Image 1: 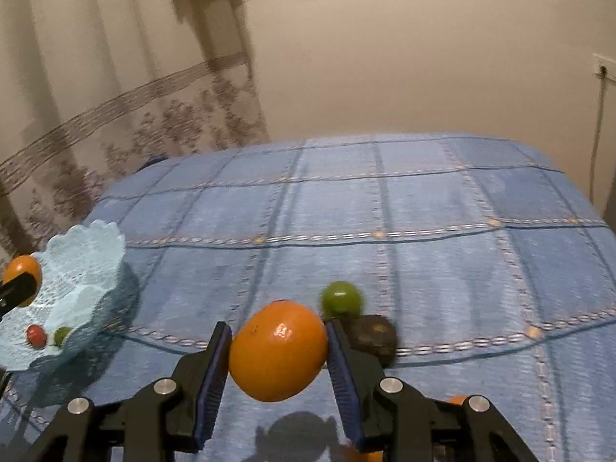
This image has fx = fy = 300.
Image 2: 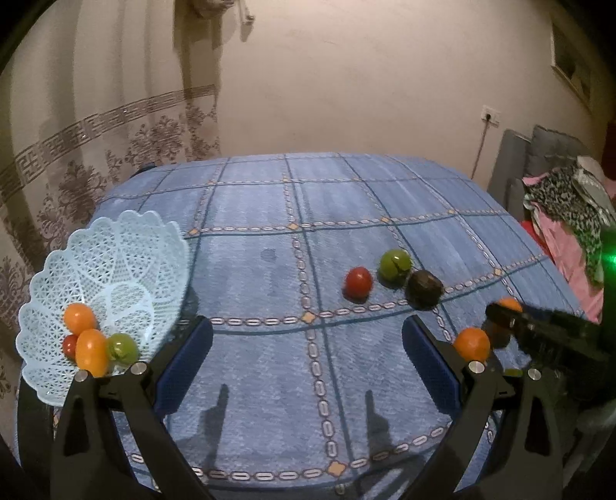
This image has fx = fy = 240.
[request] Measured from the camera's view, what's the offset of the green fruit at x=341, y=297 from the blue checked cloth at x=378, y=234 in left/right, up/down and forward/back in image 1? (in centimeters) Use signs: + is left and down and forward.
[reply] 5.6, 5.1, -8.1
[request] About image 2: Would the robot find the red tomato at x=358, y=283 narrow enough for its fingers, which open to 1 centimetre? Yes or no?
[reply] No.
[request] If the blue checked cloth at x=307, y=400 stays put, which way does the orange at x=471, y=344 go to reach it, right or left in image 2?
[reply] left
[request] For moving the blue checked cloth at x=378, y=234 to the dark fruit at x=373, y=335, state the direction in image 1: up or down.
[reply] down
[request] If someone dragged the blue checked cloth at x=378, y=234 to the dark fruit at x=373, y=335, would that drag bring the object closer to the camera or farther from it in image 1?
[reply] closer
